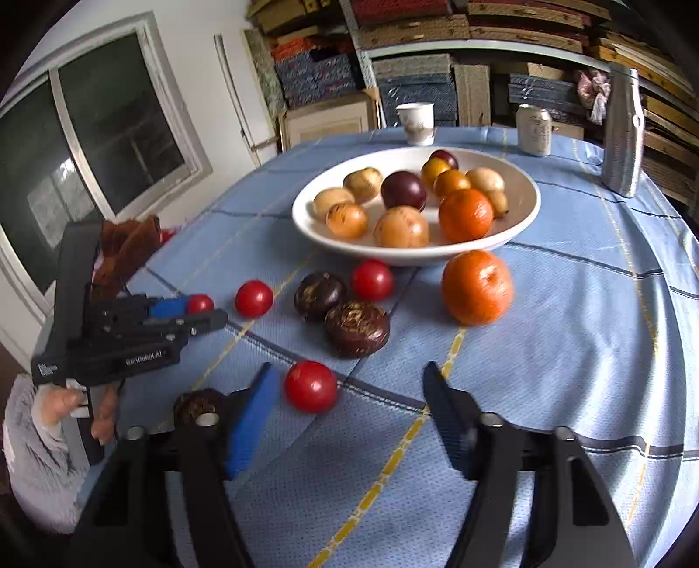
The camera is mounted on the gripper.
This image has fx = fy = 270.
Give the depth of the dark fruit @ 199,404 relative to the camera. about 141 mm
Estimate the camera's range to the spot at pixel 230,102. about 1100 mm
What distance separates the spot at pixel 210,373 from the camera? about 187 mm
Is the spot at pixel 539,264 out past 440 mm from the camera? no
The spot at pixel 484,180 to the dark fruit @ 199,404, how far? about 311 mm
Which object, the spot at pixel 282,499 or the spot at pixel 137,414, has more distance to the camera? the spot at pixel 137,414
